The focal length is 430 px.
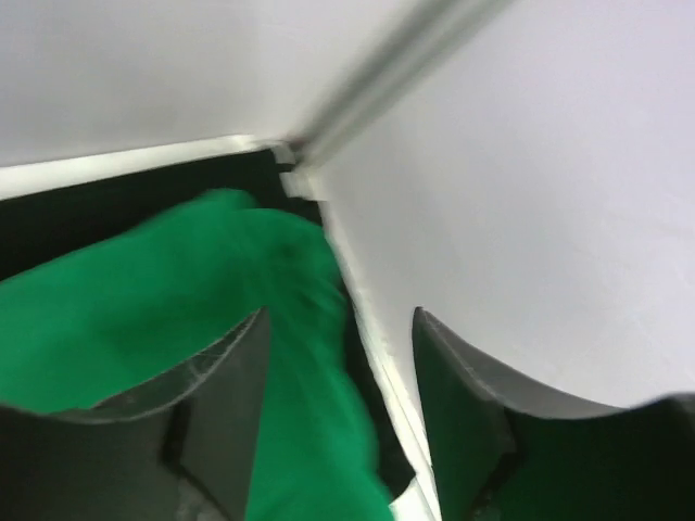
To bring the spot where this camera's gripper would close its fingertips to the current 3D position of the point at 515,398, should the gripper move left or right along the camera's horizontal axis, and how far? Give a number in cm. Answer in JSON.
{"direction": "right", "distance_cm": 3.2}

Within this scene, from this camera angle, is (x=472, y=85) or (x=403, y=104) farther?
(x=403, y=104)

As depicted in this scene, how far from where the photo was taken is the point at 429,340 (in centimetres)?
12.0

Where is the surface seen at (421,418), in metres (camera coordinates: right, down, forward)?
(0.062, 0.127, 0.343)

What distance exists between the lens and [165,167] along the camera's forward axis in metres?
0.244

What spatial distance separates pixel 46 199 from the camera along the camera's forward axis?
209 millimetres

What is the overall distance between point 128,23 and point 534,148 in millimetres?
202

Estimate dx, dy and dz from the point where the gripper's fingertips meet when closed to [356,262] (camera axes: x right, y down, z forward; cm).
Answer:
(1.1, -2.0, 20.6)

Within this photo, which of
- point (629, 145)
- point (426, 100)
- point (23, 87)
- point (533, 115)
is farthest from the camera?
point (426, 100)

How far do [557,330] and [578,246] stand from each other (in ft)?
0.178

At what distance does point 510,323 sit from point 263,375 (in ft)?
0.631

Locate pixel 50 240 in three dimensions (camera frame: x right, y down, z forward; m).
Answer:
(-0.142, -0.010, 0.202)

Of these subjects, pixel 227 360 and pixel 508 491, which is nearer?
pixel 508 491

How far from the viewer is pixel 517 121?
0.757 ft

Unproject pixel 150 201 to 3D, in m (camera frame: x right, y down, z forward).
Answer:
(-0.107, -0.033, 0.232)

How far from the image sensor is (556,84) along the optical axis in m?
0.211

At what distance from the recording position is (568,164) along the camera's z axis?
21.9cm

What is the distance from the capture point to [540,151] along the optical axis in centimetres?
22.7

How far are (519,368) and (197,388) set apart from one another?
0.249 m

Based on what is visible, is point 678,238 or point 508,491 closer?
point 508,491

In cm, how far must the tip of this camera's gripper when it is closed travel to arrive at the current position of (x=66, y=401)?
12.4

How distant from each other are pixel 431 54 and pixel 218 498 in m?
0.251

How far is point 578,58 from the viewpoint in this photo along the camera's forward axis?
0.201 metres

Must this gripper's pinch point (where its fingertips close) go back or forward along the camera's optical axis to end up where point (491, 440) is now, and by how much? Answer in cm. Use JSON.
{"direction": "back", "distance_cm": 7.9}

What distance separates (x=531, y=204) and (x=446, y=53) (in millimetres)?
101

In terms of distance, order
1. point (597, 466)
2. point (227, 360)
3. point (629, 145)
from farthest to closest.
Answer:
point (629, 145), point (227, 360), point (597, 466)

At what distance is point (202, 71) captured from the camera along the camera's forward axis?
8.70 inches
